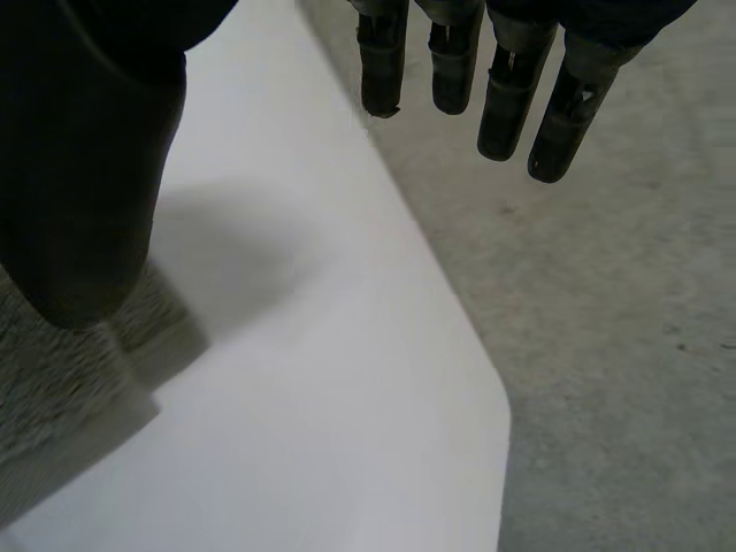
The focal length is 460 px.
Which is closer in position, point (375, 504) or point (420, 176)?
point (375, 504)

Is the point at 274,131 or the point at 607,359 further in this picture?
the point at 607,359

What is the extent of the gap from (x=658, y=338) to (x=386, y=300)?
0.337 m

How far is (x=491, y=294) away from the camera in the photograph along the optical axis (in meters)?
0.572

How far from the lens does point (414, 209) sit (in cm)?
57.0

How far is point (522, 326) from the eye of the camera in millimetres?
571

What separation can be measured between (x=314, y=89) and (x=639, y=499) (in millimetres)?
654

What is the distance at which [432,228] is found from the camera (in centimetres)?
57.0

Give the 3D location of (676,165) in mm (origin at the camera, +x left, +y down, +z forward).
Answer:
(-319, -109, 458)

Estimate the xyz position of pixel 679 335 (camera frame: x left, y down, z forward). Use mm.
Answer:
(-357, 71, 508)

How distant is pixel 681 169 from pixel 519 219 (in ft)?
0.541

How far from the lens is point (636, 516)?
599 mm

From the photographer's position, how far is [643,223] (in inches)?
19.10

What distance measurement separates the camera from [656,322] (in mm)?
512

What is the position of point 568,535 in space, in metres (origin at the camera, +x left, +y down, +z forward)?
(-0.296, 0.381, 0.649)

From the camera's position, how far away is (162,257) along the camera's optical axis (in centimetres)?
23.3

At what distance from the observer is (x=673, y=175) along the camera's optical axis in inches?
18.14

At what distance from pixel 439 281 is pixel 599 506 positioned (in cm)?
39.0

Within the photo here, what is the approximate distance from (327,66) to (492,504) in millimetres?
510

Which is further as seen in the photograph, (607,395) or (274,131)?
(607,395)

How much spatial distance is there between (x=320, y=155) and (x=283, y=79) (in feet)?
0.264
